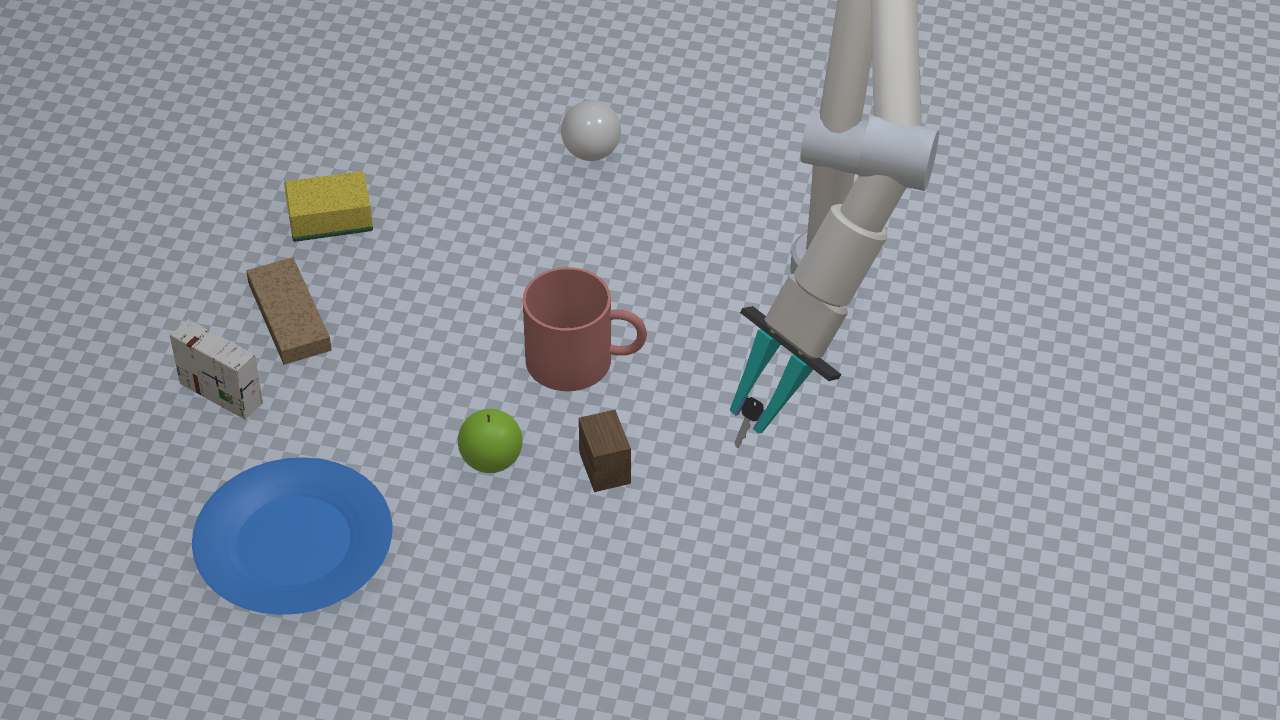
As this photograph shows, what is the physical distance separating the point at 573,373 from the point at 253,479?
0.333 metres

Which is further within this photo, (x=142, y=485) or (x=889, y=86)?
(x=142, y=485)

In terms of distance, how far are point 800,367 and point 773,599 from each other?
0.737 ft

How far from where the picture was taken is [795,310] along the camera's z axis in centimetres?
208.2

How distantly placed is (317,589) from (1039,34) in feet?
3.701

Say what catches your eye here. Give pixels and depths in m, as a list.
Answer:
- box (216, 369): 2.253 m
- block (604, 450): 2.192 m

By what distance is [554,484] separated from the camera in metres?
2.232

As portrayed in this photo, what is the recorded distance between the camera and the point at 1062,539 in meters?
2.190

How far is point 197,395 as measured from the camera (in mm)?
2308

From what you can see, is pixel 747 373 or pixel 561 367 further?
pixel 561 367

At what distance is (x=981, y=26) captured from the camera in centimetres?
270.9

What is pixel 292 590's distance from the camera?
2.134m

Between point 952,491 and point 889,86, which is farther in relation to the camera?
point 952,491

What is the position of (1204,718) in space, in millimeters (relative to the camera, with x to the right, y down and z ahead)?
(506, 321, 2053)

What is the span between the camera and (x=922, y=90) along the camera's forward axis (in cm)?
263.1

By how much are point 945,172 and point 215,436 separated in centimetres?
85.3

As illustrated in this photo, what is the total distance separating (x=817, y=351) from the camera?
2079 mm

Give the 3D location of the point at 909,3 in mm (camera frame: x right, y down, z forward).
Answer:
(242, -320, 2056)
